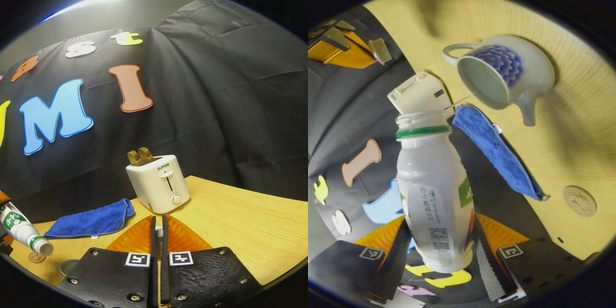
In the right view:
Order pixel (402, 162) and the toaster at (419, 93) by distance to the camera: which is closest? -> Pixel (402, 162).
Order pixel (521, 133) and pixel (477, 204) by distance to the camera: which is closest? -> Pixel (521, 133).
Order pixel (542, 161) and pixel (372, 155) by distance to the camera: which is closest? -> Pixel (542, 161).
Order pixel (479, 114) and pixel (361, 168) by distance to the camera: which is closest? -> Pixel (479, 114).
Measure the straight-line distance from the toaster at (419, 93) to pixel (372, 155). A rough figure will do. -> Around 45 cm.
How far off is pixel (521, 133) from pixel (479, 114)? A rough figure will do. -> Around 12 cm.
